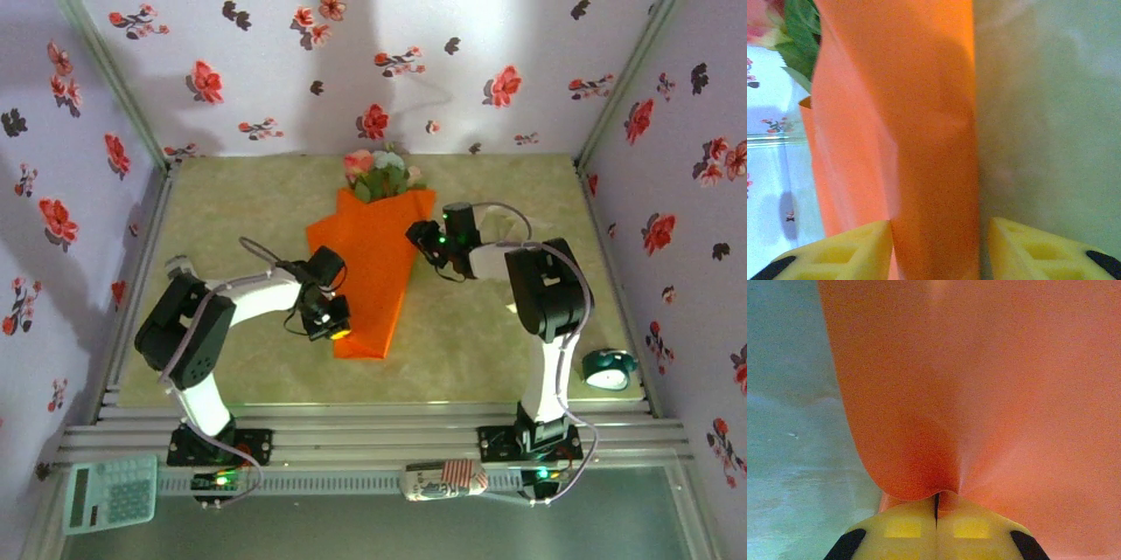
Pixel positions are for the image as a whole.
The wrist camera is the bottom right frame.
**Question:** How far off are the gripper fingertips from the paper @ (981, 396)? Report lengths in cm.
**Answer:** 4.5cm

